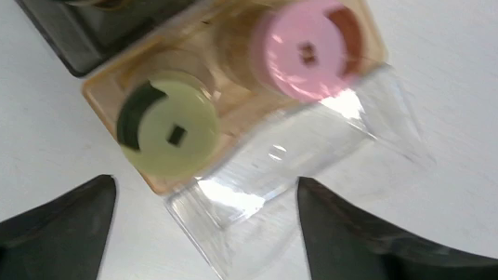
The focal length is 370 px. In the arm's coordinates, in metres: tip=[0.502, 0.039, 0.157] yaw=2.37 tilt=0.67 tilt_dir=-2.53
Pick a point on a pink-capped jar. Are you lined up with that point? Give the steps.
Pink-capped jar: pixel (304, 47)
Where the gripper would land if lowered vertically: (200, 168)
Error right in the picture ≈ 0.047 m
Error up in the picture ≈ 0.054 m
Picture right, in the arm's axes = (cos(yaw), sin(yaw)) = (cos(2.37), sin(2.37)) = (-0.717, 0.697)
Picture up, in the arm's axes = (-sin(yaw), cos(yaw)) = (-0.697, -0.717)
Move = error right × picture right + error up × picture up = 0.047 × (-0.717, 0.697) + 0.054 × (-0.697, -0.717) = (-0.071, -0.006) m
New position = tip + move = (0.502, 0.039) + (-0.071, -0.006) = (0.431, 0.033) m
Distance to move = √((-0.071)² + (-0.006)²) = 0.071 m
Lined up (within 0.02 m)? 0.071 ≥ 0.02, so no
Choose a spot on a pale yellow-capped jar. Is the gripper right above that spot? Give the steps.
Pale yellow-capped jar: pixel (167, 126)
Where the gripper would land if lowered vertically: (200, 168)
Error right in the picture ≈ -0.014 m
Error up in the picture ≈ 0.020 m
Picture right, in the arm's axes = (cos(yaw), sin(yaw)) = (cos(2.37), sin(2.37)) = (-0.717, 0.697)
Picture up, in the arm's axes = (-sin(yaw), cos(yaw)) = (-0.697, -0.717)
Move = error right × picture right + error up × picture up = -0.014 × (-0.717, 0.697) + 0.020 × (-0.697, -0.717) = (-0.004, -0.024) m
New position = tip + move = (0.502, 0.039) + (-0.004, -0.024) = (0.498, 0.015) m
Distance to move = √((-0.004)² + (-0.024)²) = 0.024 m
Lined up (within 0.02 m)? 0.024 ≥ 0.02, so no
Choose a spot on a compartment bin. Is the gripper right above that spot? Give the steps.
Compartment bin: pixel (308, 163)
Where the gripper would land if lowered vertically: (200, 168)
Error right in the picture ≈ 0.099 m
Error up in the picture ≈ -0.034 m
Picture right, in the arm's axes = (cos(yaw), sin(yaw)) = (cos(2.37), sin(2.37)) = (-0.717, 0.697)
Picture up, in the arm's axes = (-sin(yaw), cos(yaw)) = (-0.697, -0.717)
Move = error right × picture right + error up × picture up = 0.099 × (-0.717, 0.697) + (-0.034) × (-0.697, -0.717) = (-0.047, 0.093) m
New position = tip + move = (0.502, 0.039) + (-0.047, 0.093) = (0.455, 0.132) m
Distance to move = √((-0.047)² + 0.093²) = 0.104 m
Lined up (within 0.02 m)? 0.104 ≥ 0.02, so no
